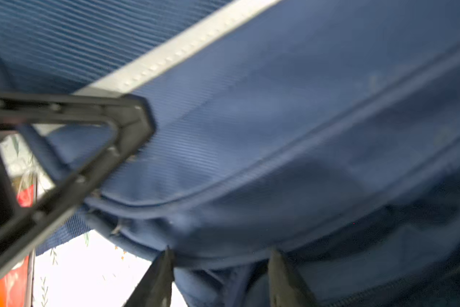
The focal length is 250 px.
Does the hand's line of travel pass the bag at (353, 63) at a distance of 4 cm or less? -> no
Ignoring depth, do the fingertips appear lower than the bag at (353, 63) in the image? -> yes
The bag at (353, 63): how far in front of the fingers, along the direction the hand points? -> 1.5 cm
